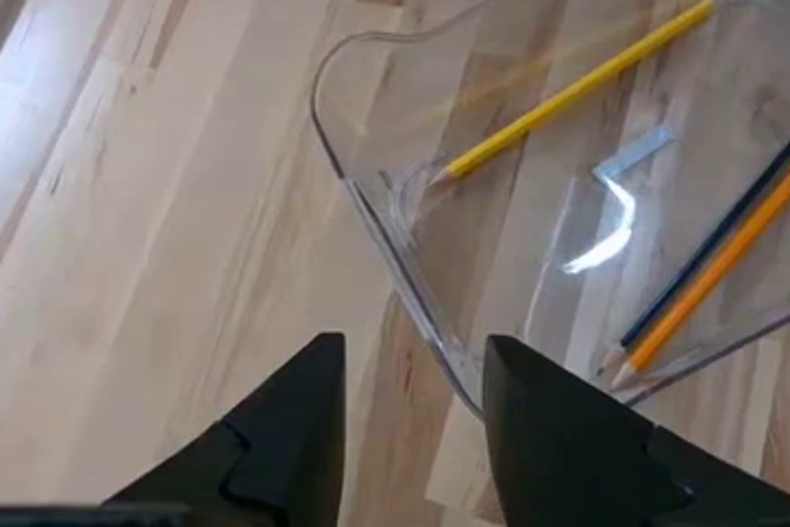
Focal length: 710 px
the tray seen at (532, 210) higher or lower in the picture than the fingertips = higher
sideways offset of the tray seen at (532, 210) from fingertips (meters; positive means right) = 0.07
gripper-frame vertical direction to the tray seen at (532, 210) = down
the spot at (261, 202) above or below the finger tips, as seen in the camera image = above
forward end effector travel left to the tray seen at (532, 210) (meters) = 0.24
